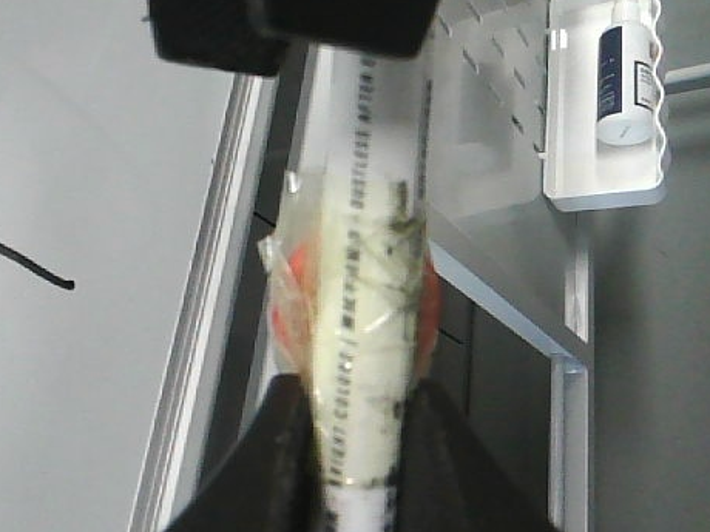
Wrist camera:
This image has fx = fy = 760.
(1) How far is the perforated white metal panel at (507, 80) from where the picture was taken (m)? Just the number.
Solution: 0.528
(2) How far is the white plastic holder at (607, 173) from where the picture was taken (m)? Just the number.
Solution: 0.569
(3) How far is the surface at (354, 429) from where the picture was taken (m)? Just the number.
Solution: 0.111
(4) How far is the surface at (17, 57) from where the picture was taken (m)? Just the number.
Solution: 0.329
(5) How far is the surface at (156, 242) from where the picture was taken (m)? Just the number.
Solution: 0.382
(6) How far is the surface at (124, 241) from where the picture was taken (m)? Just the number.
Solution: 0.364
